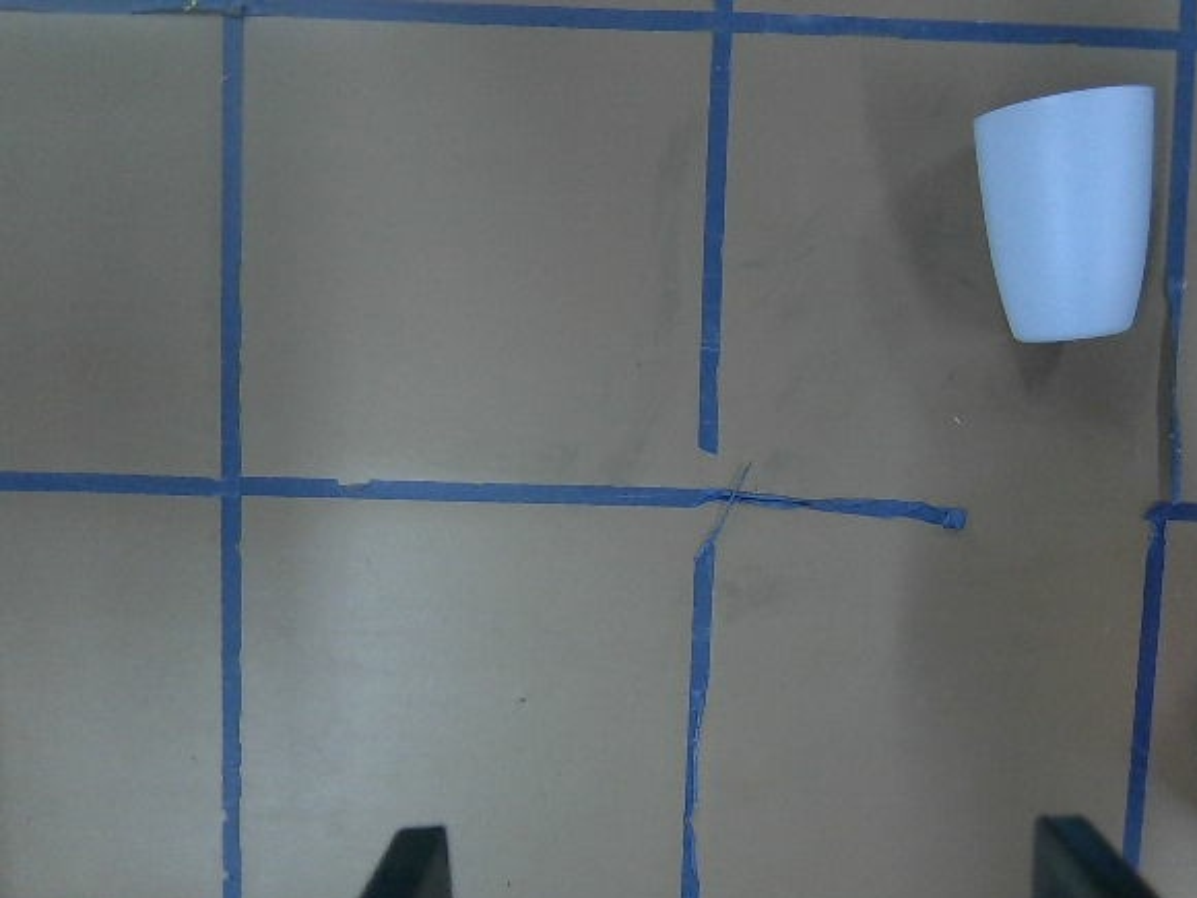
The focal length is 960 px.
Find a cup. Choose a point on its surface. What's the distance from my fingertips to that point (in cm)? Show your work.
Where the fingertips would meet: at (736, 843), depth: about 16.0 cm
Cup: at (1065, 155), depth: about 42.1 cm
Forward = object depth - fingertip depth = 42.1 - 16.0 = 26.1 cm
Right of the fingertips: about 16.5 cm
Down from the fingertips: about -20.8 cm
Total distance = sqrt(forward^2 + right^2 + down^2) = sqrt(26.1^2 + 16.5^2 + (-20.8)^2) = 37.2 cm
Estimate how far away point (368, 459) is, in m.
0.49
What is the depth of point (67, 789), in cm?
50.2
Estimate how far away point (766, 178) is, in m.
0.48
